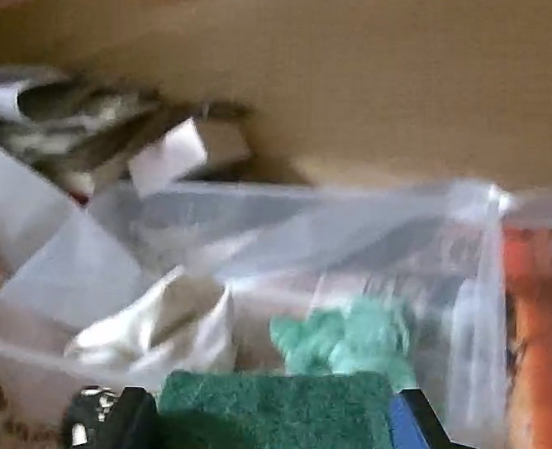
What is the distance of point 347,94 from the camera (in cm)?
37.4

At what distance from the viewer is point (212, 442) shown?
10.6cm

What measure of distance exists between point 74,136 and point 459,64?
0.915ft

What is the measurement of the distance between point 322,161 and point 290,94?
0.197ft

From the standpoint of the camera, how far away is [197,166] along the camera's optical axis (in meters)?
0.37

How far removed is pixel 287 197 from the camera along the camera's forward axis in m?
0.30

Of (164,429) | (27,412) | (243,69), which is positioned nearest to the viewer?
(164,429)

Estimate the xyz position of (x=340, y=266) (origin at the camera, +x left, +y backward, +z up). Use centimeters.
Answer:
(-4.4, -34.7, -2.8)

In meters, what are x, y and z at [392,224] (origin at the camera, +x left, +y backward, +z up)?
(-0.069, -0.298, 0.001)

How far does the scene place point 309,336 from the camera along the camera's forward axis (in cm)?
26.5

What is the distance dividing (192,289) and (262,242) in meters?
0.09

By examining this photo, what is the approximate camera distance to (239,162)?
416 mm

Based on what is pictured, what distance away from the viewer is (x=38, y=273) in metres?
0.28

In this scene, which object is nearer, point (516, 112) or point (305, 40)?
point (516, 112)

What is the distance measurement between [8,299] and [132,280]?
12.1 cm

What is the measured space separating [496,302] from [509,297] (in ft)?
0.43

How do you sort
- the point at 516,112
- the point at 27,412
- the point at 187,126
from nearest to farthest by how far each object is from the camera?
the point at 27,412 → the point at 516,112 → the point at 187,126

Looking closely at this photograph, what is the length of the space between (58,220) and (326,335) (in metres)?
0.23

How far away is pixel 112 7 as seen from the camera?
0.41m

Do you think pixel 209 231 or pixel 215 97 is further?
pixel 215 97

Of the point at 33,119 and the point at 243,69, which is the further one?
the point at 243,69

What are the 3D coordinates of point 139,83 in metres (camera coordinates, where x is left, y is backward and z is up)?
(0.123, -0.441, 0.129)

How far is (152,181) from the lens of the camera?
1.269 ft
